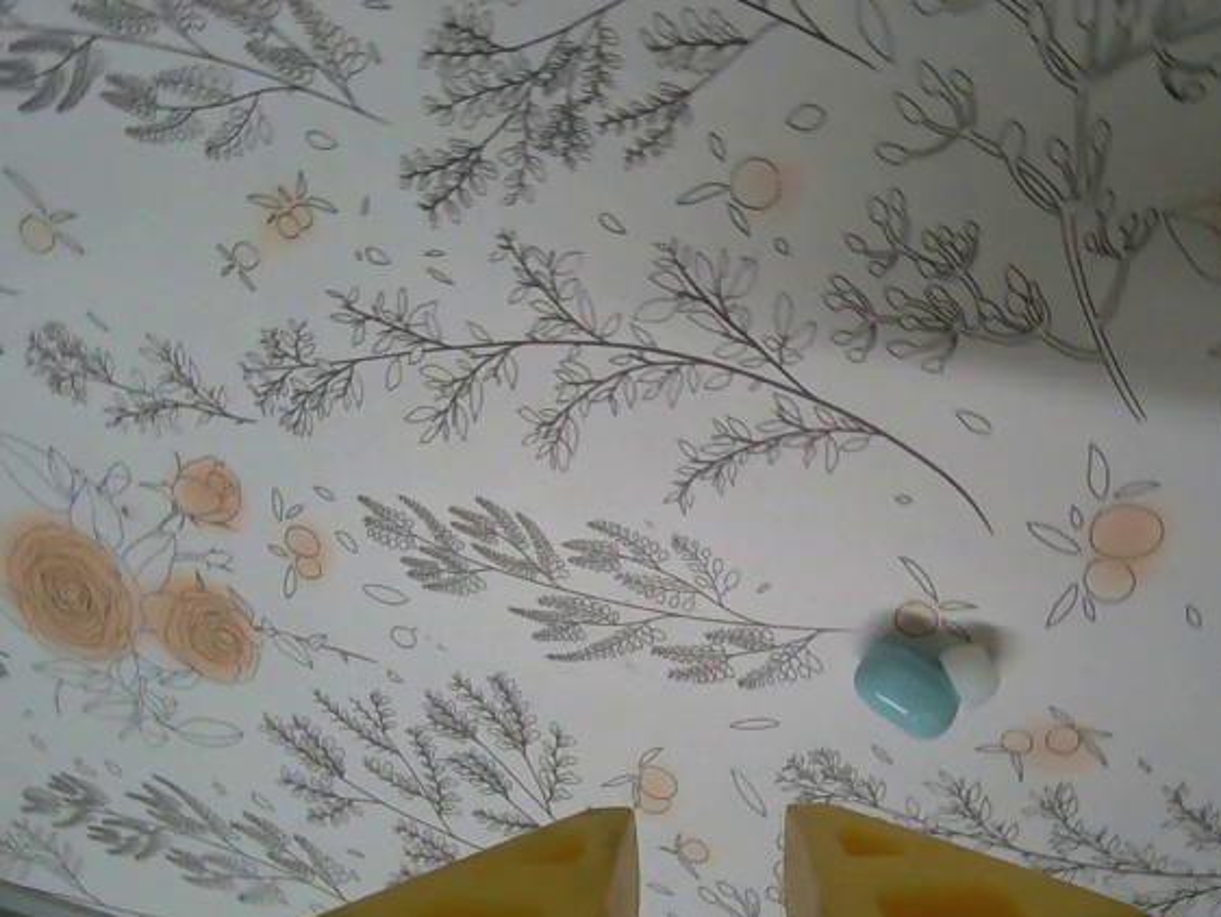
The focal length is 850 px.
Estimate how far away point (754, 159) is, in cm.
15.0
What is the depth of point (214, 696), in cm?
22.0
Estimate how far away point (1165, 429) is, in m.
0.151
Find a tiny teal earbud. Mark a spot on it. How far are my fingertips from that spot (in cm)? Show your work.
Where the fingertips would meet: pixel (712, 844), depth ≈ 9.3 cm
Tiny teal earbud: pixel (909, 685), depth ≈ 16.5 cm
Ahead = object depth - fingertip depth = 16.5 - 9.3 = 7.2 cm
Right of the fingertips ≈ 3.9 cm
Down from the fingertips ≈ -0.4 cm
Total distance = √(ahead² + right² + down²) = √(7.2² + 3.9² + (-0.4)²) = 8.2 cm
